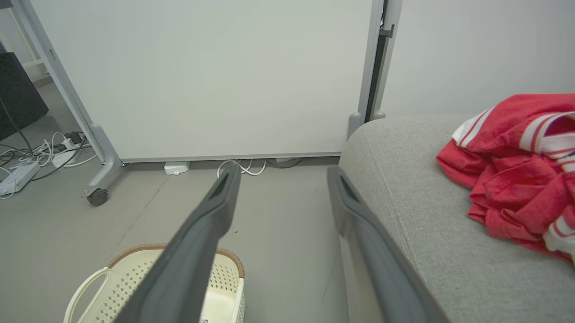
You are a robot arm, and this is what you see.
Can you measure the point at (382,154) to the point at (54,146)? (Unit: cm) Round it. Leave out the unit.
157
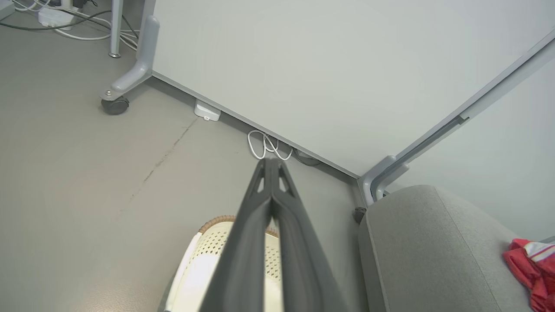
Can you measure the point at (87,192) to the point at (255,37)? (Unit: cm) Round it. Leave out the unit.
56
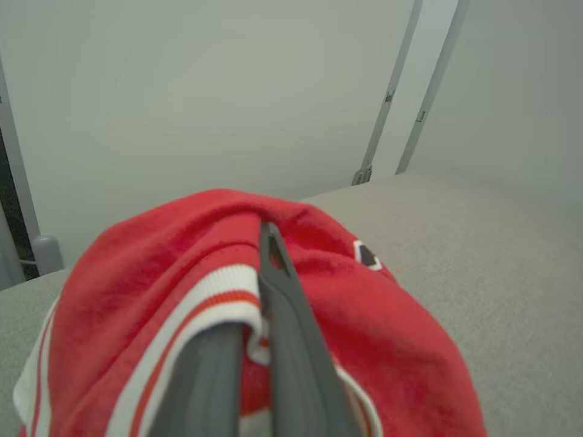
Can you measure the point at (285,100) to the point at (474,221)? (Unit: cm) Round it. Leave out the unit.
45
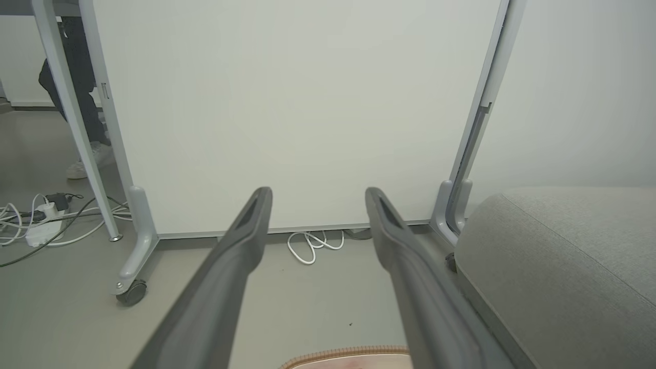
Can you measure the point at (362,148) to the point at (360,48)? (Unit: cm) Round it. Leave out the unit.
26
